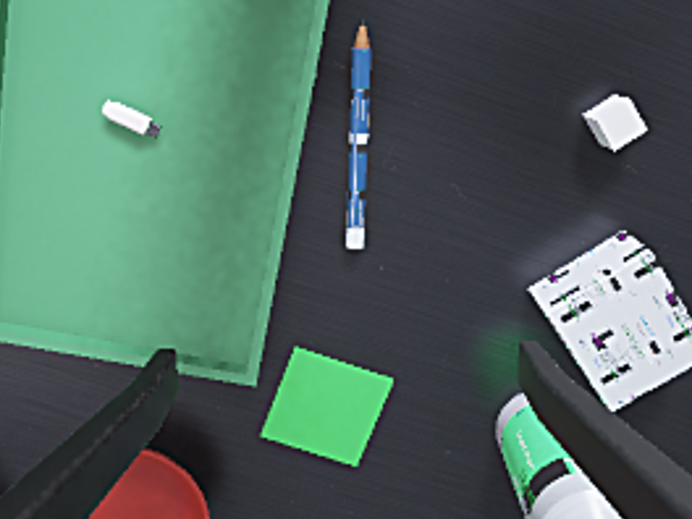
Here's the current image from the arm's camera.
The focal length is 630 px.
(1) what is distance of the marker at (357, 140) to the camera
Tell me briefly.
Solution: About 0.394 m.
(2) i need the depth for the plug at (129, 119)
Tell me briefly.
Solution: Somewhere near 0.389 m.
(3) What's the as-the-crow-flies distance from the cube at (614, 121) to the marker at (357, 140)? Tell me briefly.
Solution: ~0.158 m
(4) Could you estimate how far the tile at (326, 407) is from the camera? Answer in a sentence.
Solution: I'd say 0.471 m.
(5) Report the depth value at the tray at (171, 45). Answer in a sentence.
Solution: The tray at (171, 45) sits about 0.381 m away.
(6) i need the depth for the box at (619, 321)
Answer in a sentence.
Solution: The depth is 0.406 m.
